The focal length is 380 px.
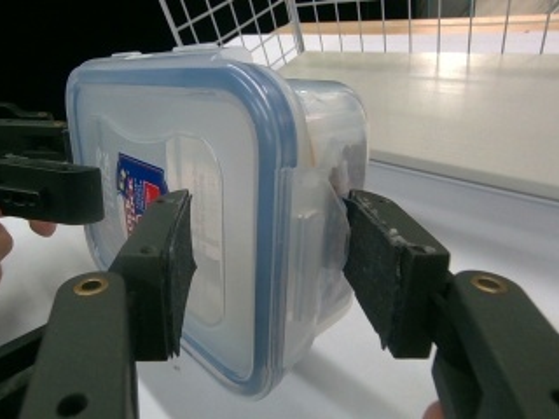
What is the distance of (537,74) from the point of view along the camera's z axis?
0.934 ft

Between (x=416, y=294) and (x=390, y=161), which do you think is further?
(x=390, y=161)

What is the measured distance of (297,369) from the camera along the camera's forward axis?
0.567 feet

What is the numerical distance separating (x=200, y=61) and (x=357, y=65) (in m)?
0.323

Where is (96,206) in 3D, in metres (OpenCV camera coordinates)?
(-0.071, -0.001, 0.143)

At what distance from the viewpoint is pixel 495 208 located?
21.5cm

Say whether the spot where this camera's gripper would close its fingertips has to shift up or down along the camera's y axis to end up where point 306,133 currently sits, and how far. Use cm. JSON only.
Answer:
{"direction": "up", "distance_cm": 2.4}

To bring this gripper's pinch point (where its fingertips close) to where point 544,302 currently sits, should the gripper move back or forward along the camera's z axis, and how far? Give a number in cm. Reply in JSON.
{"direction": "forward", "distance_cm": 5.7}

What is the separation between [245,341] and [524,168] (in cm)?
19.0

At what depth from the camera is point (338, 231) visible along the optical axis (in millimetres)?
100

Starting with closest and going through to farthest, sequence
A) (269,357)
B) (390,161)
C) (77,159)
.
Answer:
(269,357), (77,159), (390,161)

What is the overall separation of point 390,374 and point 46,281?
0.243 m

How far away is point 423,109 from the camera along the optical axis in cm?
28.8

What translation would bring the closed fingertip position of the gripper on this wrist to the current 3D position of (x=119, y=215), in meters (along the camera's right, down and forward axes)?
(-0.072, -0.004, 0.054)

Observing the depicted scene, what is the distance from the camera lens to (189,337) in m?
0.139

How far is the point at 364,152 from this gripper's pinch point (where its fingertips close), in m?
0.034

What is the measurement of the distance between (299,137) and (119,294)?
0.160ft

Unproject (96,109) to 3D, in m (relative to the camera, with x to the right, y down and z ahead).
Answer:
(-0.080, -0.044, 0.160)

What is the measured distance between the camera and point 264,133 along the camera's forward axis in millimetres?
82

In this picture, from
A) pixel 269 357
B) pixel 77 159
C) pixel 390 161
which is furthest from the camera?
pixel 390 161

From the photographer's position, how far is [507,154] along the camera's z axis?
0.747ft

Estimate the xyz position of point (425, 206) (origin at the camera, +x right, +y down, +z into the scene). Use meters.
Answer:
(0.084, -0.002, 0.229)

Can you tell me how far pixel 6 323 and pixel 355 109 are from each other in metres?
0.270

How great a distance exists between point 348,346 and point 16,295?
243 millimetres

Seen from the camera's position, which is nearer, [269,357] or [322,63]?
[269,357]

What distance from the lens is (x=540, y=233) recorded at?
0.196 m
